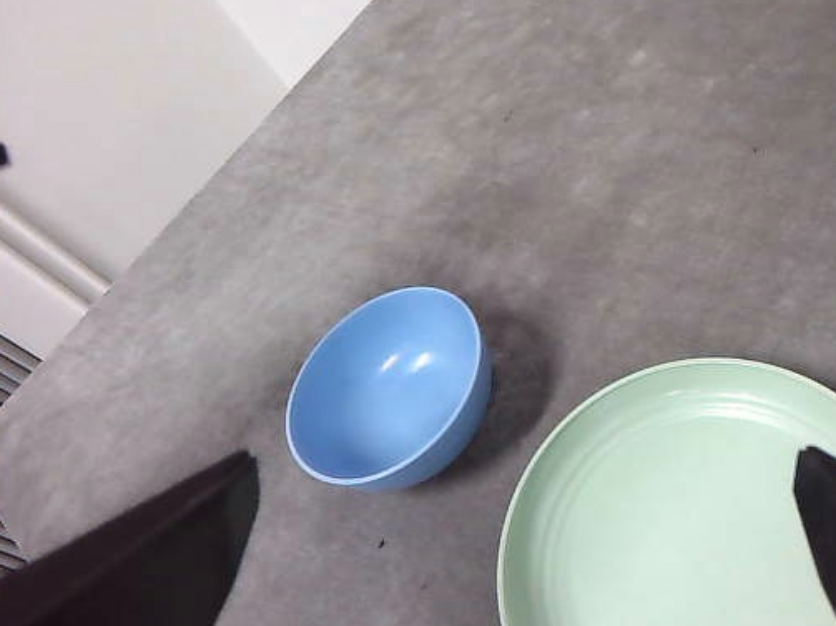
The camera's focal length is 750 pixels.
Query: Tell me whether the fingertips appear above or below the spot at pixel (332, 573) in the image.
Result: In the image, the fingertips are above the spot at pixel (332, 573).
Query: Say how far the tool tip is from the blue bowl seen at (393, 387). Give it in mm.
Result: Around 399 millimeters to the blue bowl seen at (393, 387).
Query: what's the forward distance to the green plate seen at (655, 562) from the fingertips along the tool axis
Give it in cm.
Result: About 19.2 centimeters.
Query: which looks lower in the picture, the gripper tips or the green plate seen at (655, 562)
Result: In the picture, the green plate seen at (655, 562) appears lower than the gripper tips.
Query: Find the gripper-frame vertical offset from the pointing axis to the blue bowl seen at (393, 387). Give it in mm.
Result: The up/down move of the end effector in its own frame that lines it up with the blue bowl seen at (393, 387) is 172 millimeters down.
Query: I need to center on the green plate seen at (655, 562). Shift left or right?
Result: My answer: right.
